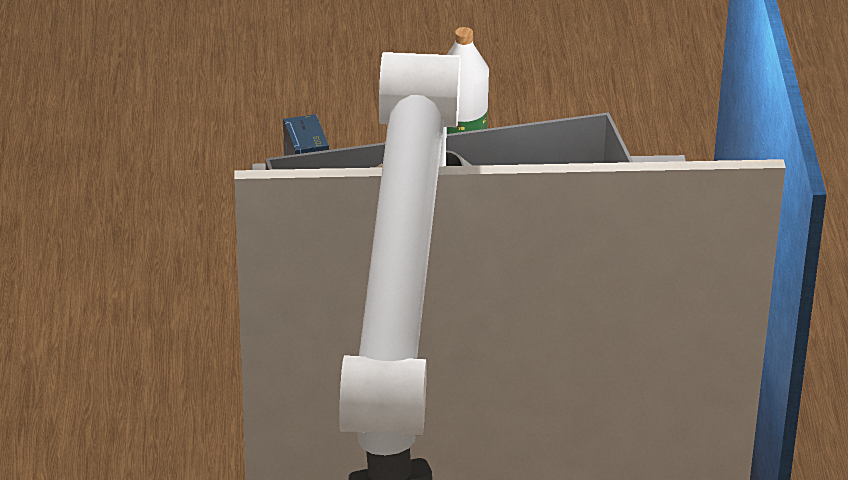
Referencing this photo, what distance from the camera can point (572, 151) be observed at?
491.0 cm

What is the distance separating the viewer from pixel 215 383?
5.970 meters

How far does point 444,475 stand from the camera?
4.446 metres

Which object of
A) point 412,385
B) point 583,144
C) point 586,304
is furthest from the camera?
point 583,144

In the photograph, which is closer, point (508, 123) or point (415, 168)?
point (415, 168)

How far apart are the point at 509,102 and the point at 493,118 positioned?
0.248 ft

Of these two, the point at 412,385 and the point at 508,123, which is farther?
the point at 508,123

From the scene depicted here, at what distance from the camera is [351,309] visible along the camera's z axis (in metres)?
4.224

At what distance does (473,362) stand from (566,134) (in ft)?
2.324

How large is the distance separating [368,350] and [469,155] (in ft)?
3.621

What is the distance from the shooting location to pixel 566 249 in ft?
13.687

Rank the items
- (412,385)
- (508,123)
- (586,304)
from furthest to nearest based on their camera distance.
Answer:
(508,123)
(586,304)
(412,385)

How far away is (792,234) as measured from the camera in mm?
4308

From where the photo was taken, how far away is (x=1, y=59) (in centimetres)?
687.6

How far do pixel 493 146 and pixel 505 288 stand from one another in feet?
2.260

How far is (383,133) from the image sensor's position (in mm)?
6661

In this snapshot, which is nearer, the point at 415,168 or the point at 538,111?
the point at 415,168

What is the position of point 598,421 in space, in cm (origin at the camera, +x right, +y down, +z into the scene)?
(26.9, 28.0, 439.0)

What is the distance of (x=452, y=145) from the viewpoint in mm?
4839

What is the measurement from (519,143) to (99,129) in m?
2.015

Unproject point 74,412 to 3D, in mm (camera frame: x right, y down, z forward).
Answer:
(-724, 357, 5895)

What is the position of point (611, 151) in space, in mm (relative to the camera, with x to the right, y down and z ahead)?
(322, -152, 4880)

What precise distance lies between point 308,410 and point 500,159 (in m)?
0.736
